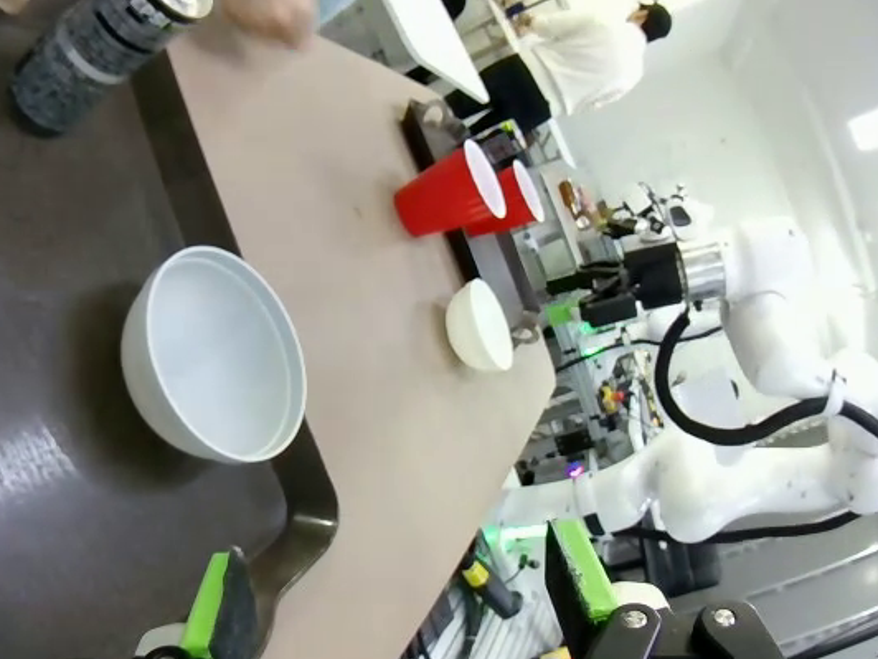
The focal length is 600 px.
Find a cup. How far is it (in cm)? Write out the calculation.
Position in the image: (456, 194)
Endpoints: (432, 165), (463, 227)
Size in pixels = sqrt((463 - 432)**2 + (227 - 165)**2) = 69 px
Real size ~ 8.0 cm
Distance = focal length * real size / size in pixels = 600 * 8.0 / 69 = 69.6 cm
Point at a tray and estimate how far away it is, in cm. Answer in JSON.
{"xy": [27, 529], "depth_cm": 21.4}
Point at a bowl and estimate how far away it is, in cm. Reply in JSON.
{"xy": [210, 347], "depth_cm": 33.6}
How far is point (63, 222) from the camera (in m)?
0.280
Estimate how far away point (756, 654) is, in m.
0.071
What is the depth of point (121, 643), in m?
0.231
